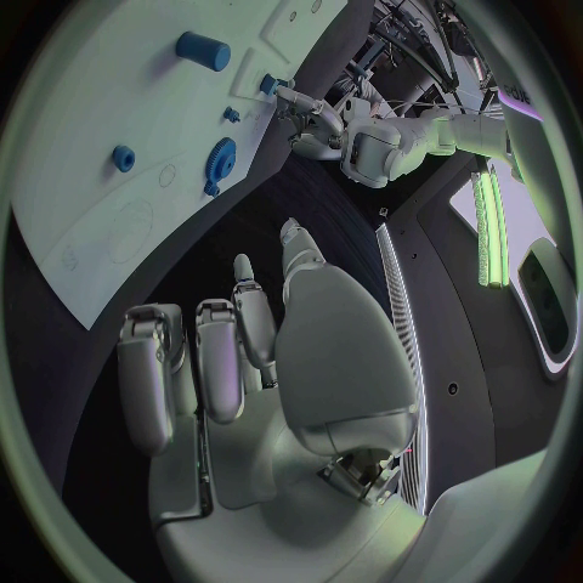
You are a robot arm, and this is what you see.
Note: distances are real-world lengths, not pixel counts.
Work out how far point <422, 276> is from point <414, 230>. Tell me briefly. They're about 0.66 m apart.
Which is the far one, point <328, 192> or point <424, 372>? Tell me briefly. Point <328, 192> is more distant.
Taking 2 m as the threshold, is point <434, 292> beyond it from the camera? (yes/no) No
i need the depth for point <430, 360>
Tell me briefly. 0.96 m, roughly.
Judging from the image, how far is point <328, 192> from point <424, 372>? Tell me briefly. The distance is about 1.83 m.
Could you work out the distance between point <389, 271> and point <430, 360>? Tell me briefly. Just about 1.06 m.
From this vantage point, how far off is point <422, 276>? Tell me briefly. Depth: 1.36 m.
